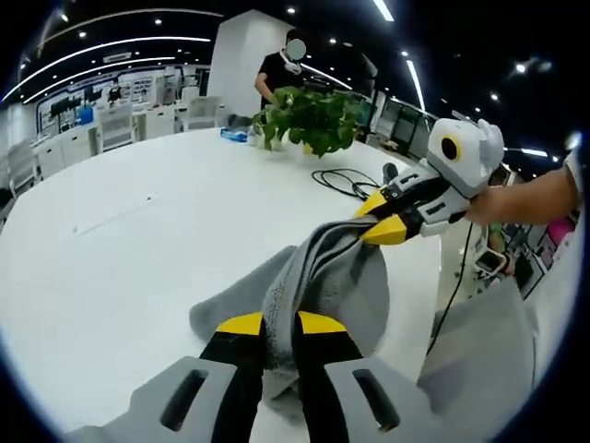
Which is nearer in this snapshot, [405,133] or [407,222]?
[407,222]

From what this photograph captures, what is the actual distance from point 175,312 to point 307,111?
0.628 metres

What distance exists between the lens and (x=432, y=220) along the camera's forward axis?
16.8 cm

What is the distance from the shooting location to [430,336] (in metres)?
0.223

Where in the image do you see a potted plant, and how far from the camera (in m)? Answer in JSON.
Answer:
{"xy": [309, 115], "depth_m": 0.562}

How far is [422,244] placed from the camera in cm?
43.9

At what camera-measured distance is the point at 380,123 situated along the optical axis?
5.013 meters

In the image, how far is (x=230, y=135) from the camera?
0.817 meters

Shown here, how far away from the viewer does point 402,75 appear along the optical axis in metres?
3.197

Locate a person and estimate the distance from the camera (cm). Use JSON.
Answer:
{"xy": [285, 65], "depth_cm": 121.1}

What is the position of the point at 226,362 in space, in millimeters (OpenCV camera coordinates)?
(-25, 54, 60)

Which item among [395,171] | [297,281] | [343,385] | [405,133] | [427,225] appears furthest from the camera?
[405,133]

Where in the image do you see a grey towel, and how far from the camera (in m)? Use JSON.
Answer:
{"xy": [319, 287], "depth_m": 0.153}

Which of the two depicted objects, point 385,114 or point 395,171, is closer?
point 395,171

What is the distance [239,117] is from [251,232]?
0.659 meters

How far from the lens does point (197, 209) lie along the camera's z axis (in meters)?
0.368

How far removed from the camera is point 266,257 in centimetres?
31.1

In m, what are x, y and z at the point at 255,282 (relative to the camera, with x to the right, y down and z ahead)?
(-0.041, 0.070, 0.230)

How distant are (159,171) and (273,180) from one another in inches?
13.75

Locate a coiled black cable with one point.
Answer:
(350, 180)

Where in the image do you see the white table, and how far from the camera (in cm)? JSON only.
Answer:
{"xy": [138, 231], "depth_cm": 28.2}

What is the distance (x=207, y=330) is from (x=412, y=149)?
6.453 metres
